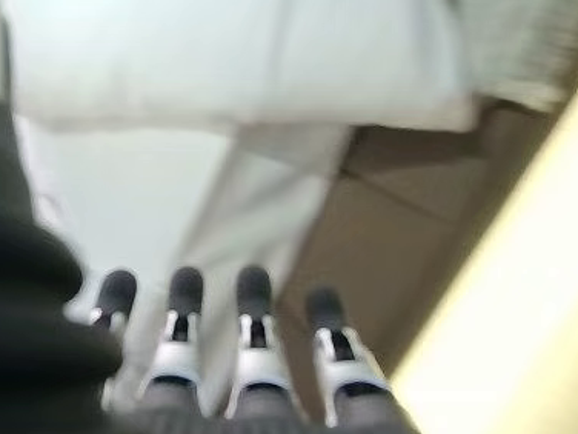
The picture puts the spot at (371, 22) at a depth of 48.0 cm.
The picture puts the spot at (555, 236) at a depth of 71.7 cm.
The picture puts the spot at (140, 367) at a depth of 64.3 cm.
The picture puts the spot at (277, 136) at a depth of 58.6 cm.
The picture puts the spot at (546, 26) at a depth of 53.6 cm.
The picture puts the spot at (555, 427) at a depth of 65.8 cm.
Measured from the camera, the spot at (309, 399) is 63.7 cm away.
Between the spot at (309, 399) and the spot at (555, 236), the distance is 40.0 cm.
